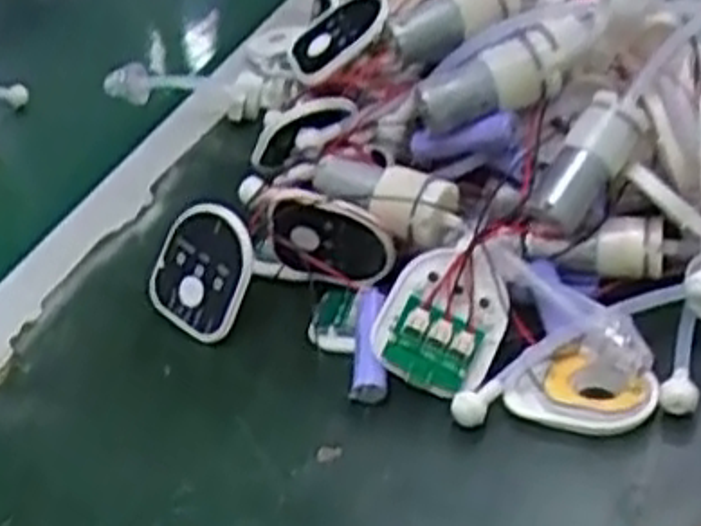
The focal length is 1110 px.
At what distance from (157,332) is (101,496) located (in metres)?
0.114

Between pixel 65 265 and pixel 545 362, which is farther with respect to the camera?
pixel 65 265

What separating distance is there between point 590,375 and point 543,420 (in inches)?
1.06

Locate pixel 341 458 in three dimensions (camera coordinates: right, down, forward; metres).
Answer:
(-0.004, 0.076, 0.432)

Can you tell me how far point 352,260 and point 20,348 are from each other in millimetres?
154

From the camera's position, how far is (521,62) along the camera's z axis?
49.1 cm

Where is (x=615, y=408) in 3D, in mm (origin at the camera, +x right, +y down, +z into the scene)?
(104, 57, 436)

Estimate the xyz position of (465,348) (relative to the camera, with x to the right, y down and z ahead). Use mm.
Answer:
(47, 35, 452)

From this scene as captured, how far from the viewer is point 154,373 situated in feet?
1.589

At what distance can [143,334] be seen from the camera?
1.668 ft

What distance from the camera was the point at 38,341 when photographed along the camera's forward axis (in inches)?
19.58

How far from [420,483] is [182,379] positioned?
4.91 inches

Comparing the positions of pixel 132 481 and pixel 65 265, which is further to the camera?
pixel 65 265

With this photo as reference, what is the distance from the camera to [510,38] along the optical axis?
0.489 metres

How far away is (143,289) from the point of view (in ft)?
1.724

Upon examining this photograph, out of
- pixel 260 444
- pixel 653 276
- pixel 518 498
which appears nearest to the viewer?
pixel 518 498

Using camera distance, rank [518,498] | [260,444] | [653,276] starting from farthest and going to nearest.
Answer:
[653,276] > [260,444] > [518,498]

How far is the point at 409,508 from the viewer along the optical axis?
398mm

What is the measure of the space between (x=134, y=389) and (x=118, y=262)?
0.350 ft

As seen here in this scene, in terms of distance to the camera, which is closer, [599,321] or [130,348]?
[599,321]

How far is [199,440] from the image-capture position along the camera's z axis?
1.437ft

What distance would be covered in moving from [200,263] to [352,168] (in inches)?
3.18

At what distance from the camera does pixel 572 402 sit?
43.8 cm
